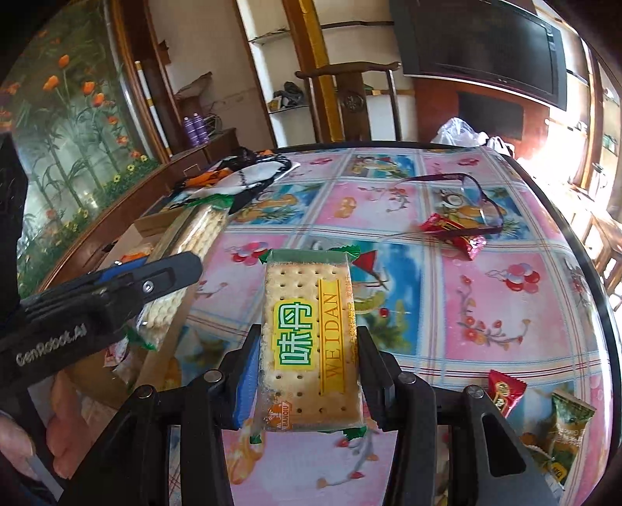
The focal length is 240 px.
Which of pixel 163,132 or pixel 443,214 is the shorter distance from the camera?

Pixel 443,214 is nearer.

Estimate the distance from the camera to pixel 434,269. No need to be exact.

The depth is 206 mm.

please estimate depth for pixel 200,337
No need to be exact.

203 mm from the camera.

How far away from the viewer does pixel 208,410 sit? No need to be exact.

I'd estimate 60 mm.

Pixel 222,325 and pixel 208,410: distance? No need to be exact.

It comes to 157 mm.

